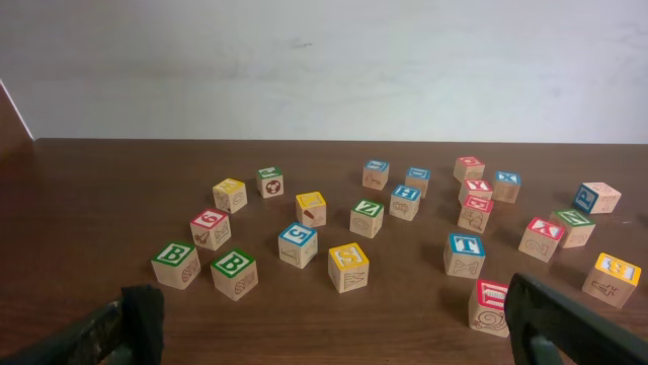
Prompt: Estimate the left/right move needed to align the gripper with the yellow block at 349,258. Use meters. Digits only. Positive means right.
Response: 0.024

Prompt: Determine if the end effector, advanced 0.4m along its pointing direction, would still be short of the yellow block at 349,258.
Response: No

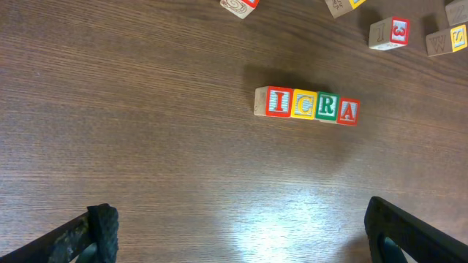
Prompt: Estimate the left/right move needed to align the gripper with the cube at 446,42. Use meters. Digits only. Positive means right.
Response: 0.292

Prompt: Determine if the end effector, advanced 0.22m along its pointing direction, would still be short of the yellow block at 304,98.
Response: No

